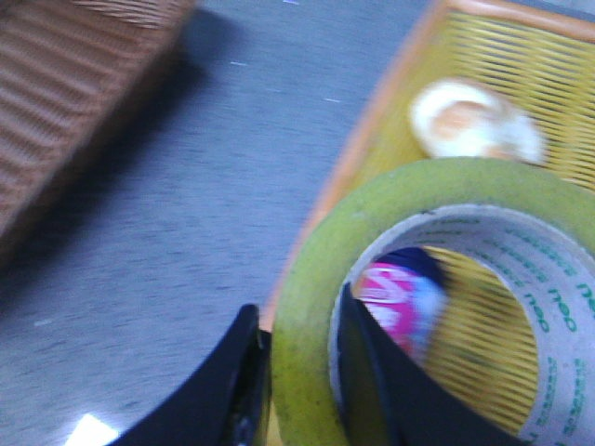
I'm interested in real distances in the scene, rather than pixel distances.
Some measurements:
Please determine how far apart the spot at (122, 28) and the spot at (356, 156) are. Use a full sentence.
Answer: Going straight from the spot at (122, 28) to the spot at (356, 156) covers 283 mm.
Please determine how far apart the spot at (166, 371) and the spot at (292, 354) are. Use a full sentence.
Answer: Going straight from the spot at (166, 371) to the spot at (292, 354) covers 232 mm.
Please determine how far apart the spot at (79, 329) and the spot at (44, 39) are. Use a full sentence.
Answer: Going straight from the spot at (79, 329) to the spot at (44, 39) covers 285 mm.
Work out which of the spot at (122, 28) and the spot at (196, 411) is closer to the camera. Use a full sentence.
Answer: Between the spot at (122, 28) and the spot at (196, 411), the one closer to the camera is the spot at (196, 411).
Where along the depth axis is the spot at (356, 156), counting from the camera? Use a full sentence.
Answer: The spot at (356, 156) sits 295 mm from the camera.
Tell which is farther away: the spot at (292, 354) or the spot at (79, 329). Use a full sentence.
Answer: For the spot at (292, 354) versus the spot at (79, 329), the deeper object is the spot at (79, 329).
is the spot at (166, 371) nearer to camera compared to the spot at (44, 39)
Answer: Yep
